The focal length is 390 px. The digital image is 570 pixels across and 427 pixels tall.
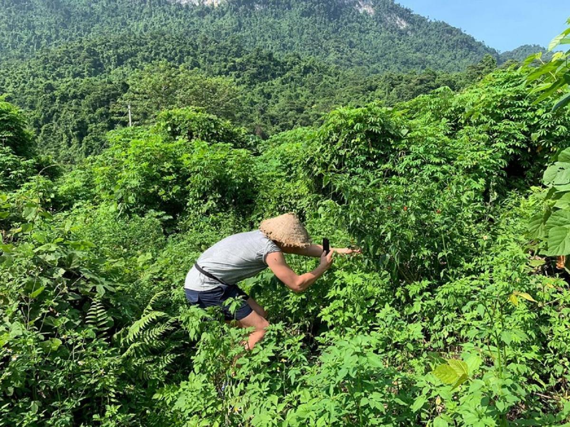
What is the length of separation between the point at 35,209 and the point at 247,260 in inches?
72.8

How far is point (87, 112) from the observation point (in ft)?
139

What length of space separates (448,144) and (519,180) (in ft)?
4.24

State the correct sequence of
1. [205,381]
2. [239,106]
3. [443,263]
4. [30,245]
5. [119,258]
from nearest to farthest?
1. [205,381]
2. [30,245]
3. [443,263]
4. [119,258]
5. [239,106]

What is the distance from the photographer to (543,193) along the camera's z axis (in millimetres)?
2918

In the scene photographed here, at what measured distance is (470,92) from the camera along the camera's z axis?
6.60 meters

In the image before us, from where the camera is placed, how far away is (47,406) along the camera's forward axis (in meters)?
2.28

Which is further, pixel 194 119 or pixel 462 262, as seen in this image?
pixel 194 119

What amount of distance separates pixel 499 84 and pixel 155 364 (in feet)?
20.7

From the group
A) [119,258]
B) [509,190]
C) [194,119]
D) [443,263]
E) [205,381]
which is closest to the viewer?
[205,381]

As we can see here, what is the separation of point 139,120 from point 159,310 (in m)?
30.8

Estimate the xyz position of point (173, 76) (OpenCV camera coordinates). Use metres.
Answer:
(-8.62, -10.61, 30.00)

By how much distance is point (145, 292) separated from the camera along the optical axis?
3.29 metres

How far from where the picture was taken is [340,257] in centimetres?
337

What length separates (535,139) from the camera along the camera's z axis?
376 cm

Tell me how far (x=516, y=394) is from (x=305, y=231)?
1.59 m

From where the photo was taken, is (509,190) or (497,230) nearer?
(497,230)

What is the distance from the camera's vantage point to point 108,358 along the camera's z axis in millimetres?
2508

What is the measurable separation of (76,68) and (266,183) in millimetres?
74656

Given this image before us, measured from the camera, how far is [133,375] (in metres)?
2.67

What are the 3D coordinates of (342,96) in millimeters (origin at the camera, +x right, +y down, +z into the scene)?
(8534, -17529, 57781)

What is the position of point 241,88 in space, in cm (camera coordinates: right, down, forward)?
(-432, -1243, 3850)

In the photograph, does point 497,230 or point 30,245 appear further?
point 497,230
